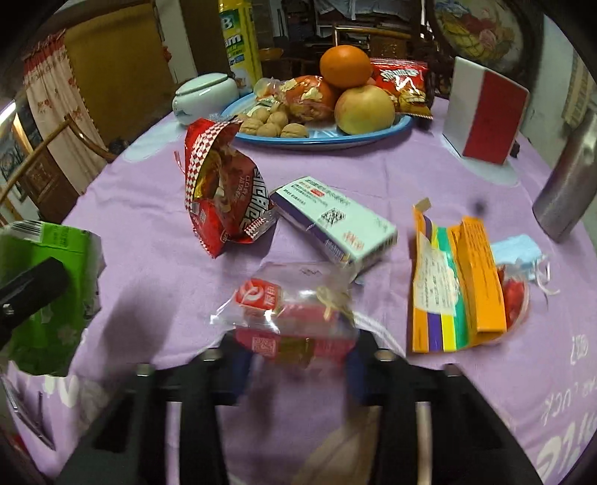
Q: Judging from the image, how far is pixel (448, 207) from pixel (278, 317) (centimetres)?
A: Approx. 20.3 cm.
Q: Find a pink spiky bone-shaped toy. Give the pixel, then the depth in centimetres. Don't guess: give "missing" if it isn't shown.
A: missing
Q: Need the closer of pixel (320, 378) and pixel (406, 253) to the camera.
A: Pixel (320, 378).
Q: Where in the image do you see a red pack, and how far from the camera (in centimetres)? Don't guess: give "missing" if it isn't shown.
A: (224, 194), 12.6 cm
